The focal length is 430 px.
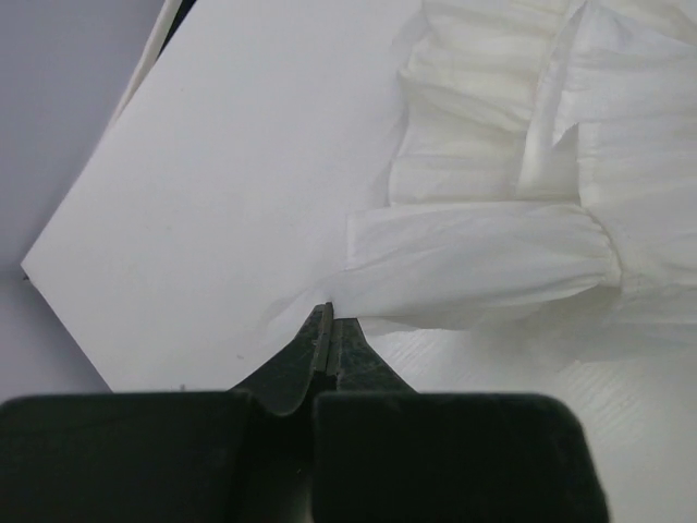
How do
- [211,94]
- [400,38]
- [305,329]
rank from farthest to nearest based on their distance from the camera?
[211,94]
[400,38]
[305,329]

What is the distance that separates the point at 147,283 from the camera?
0.451m

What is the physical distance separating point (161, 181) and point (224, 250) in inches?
4.28

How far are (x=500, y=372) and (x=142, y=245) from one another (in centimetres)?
37.7

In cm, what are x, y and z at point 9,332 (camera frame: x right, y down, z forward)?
(-38.9, 7.4, 47.9)

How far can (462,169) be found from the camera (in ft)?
1.140

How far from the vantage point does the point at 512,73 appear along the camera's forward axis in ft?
1.102

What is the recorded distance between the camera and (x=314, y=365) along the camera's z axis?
9.1cm

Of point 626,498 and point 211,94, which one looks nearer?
point 626,498

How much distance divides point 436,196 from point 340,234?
3.54 inches

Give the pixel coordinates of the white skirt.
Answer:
[512,218]

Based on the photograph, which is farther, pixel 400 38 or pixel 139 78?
pixel 139 78

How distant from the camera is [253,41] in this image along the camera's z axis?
41.4cm

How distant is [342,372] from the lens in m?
0.087

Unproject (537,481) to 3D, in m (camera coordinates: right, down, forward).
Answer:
(0.013, 0.015, 0.030)

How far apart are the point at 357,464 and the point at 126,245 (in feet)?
1.630

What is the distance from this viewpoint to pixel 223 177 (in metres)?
0.422

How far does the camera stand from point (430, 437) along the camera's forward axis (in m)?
0.032
